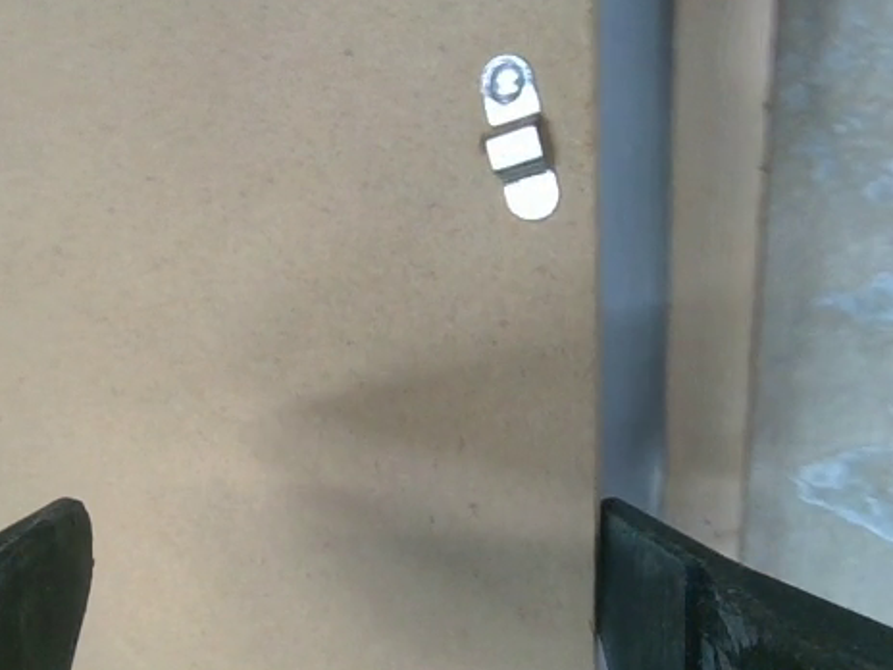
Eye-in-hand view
Quick check: width of the small metal clip at column 514, row 143 (m)? A rough figure will do.
The small metal clip at column 514, row 143 has a width of 0.01 m.
How far does the small metal clip at column 514, row 143 extend at its longest (m)? A rough figure will do.
The real-world length of the small metal clip at column 514, row 143 comes to approximately 0.03 m.
